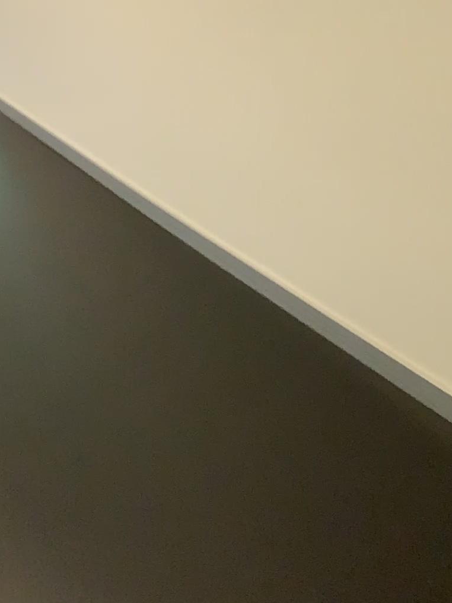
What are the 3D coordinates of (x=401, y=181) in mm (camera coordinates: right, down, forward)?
(318, -216, 1697)

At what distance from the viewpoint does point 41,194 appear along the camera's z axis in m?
3.22

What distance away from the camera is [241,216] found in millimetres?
2335

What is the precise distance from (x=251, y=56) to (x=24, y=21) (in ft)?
4.66

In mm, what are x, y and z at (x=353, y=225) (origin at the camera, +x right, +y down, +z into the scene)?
(258, -153, 1914)

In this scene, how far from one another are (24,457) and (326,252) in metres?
0.81

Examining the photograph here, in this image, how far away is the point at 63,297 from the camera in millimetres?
2665

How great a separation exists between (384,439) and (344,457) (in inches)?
3.6

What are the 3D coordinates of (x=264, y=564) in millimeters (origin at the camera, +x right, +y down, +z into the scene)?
(70, 470, 1776)

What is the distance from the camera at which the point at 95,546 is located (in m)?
1.90

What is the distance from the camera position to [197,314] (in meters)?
2.46

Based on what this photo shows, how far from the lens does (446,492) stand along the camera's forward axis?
1.81 metres

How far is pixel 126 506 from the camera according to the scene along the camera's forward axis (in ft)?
6.47

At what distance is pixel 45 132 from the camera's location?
3546mm

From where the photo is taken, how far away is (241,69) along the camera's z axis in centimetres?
200
